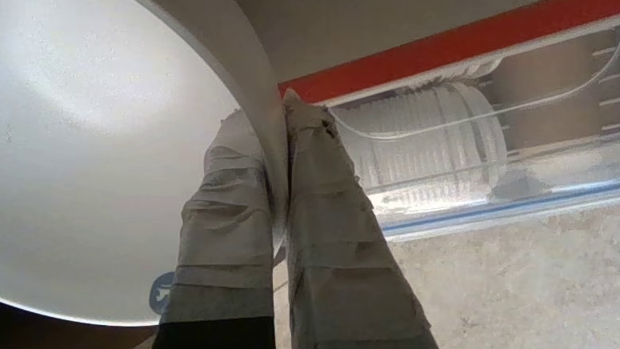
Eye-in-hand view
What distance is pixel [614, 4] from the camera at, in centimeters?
I'd say 14.3 cm.
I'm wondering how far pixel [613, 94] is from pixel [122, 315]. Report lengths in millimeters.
~303 mm
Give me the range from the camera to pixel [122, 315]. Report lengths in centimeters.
Looks like 14.0 cm.
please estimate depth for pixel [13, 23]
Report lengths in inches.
Looks like 5.2 in.
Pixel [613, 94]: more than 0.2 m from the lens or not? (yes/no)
Yes.
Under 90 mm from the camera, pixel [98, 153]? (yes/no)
No.
